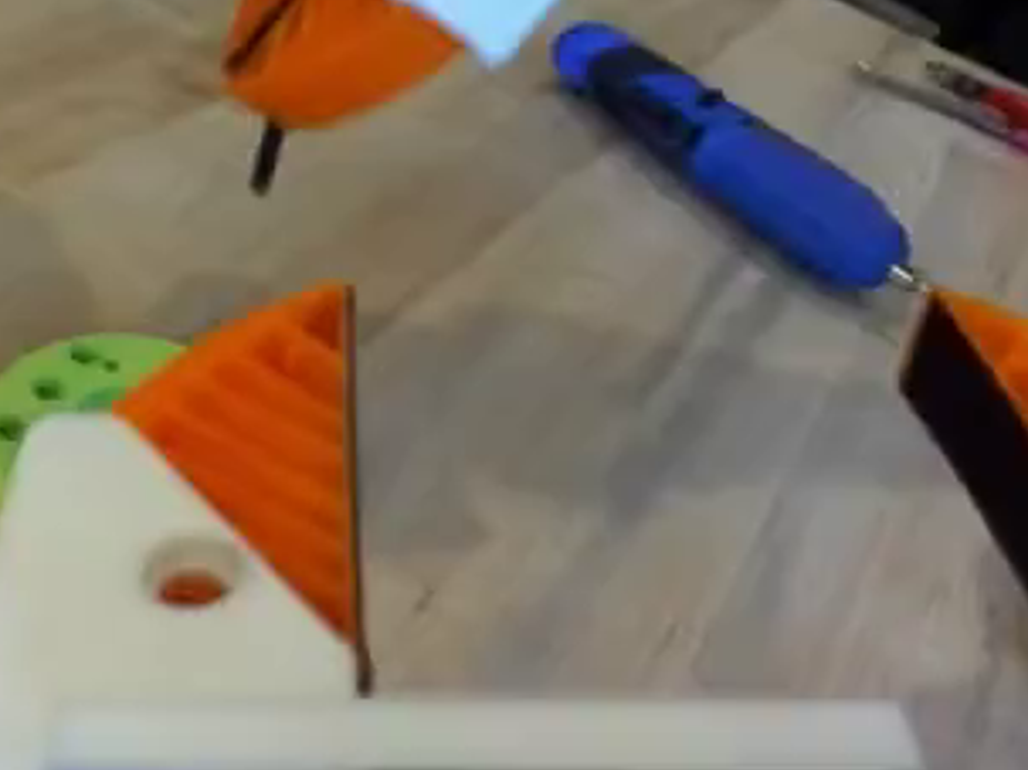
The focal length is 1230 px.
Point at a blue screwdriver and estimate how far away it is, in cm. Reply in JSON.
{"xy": [737, 161], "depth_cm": 57.9}
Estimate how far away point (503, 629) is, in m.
0.358
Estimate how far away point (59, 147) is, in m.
0.492
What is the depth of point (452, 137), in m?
0.589
